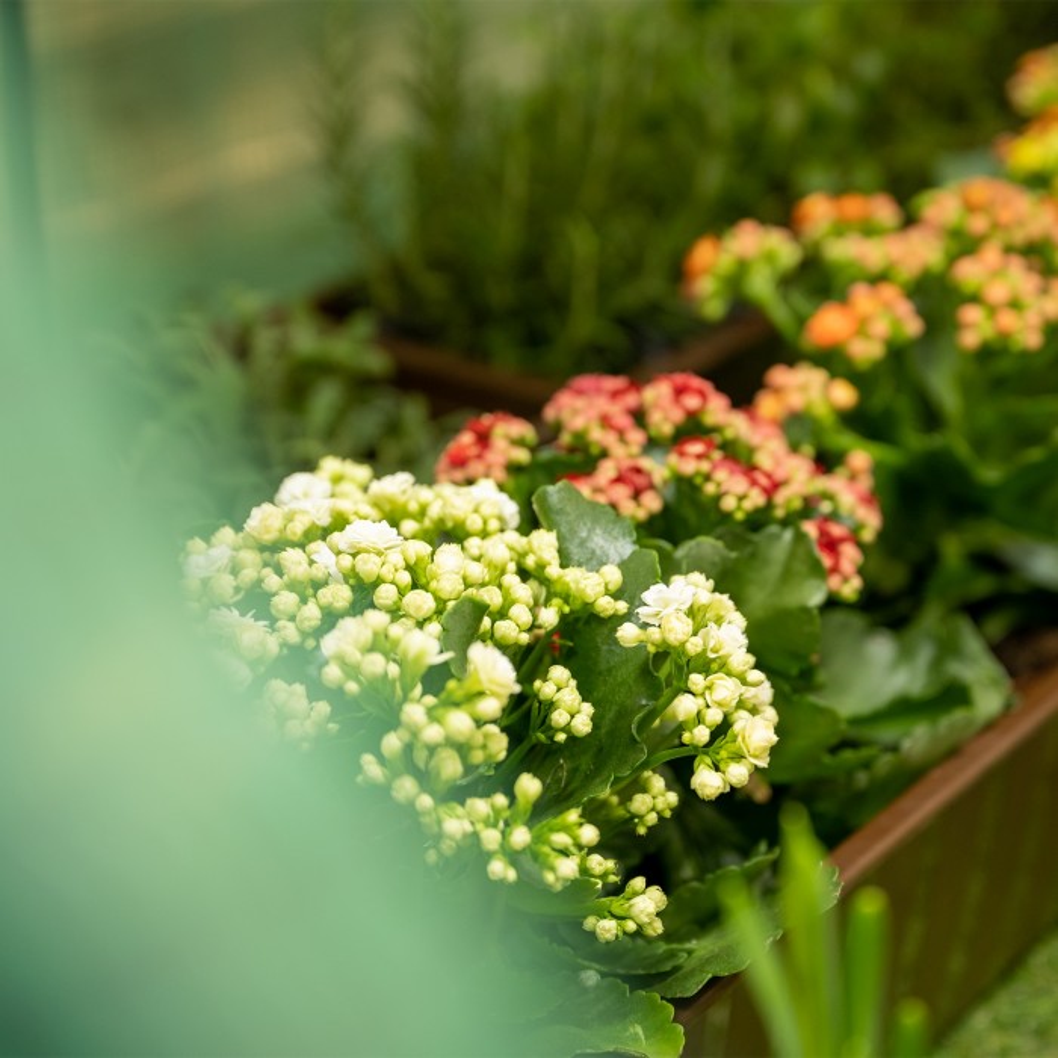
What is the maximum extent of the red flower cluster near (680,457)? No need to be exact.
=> approximately 11 centimetres
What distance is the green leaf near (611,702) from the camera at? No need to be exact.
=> approximately 57 centimetres
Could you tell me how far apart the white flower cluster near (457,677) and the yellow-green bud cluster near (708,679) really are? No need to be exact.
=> approximately 6 centimetres
